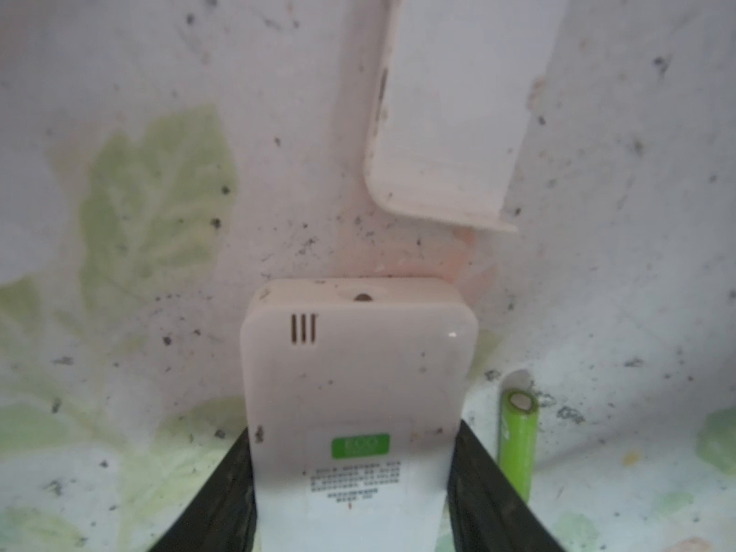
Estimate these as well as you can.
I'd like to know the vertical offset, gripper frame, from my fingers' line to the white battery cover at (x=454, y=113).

Just 8.5cm up.

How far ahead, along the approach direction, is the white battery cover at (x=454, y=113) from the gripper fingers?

Approx. 1.1cm.

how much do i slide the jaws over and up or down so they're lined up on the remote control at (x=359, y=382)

The offset is 0.2cm to the right and 3.4cm up.

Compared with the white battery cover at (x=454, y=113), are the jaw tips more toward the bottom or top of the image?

The jaw tips are nearer the bottom of the image than the white battery cover at (x=454, y=113).

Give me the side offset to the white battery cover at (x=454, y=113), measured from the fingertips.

About 2.2cm to the right, I think.

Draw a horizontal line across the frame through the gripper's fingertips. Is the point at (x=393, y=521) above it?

No.

